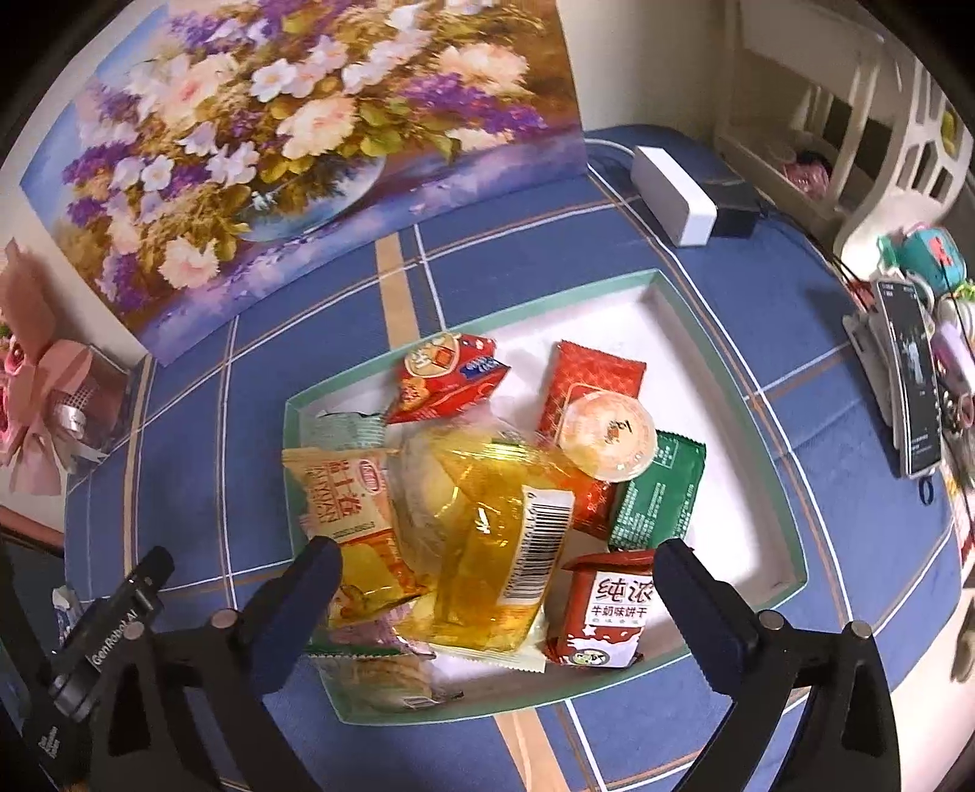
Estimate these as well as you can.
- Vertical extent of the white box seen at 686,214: 1.9 inches
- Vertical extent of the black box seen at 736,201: 1.5 inches
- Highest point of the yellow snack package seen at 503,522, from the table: 3.4 inches
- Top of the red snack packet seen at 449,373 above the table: 2.1 inches
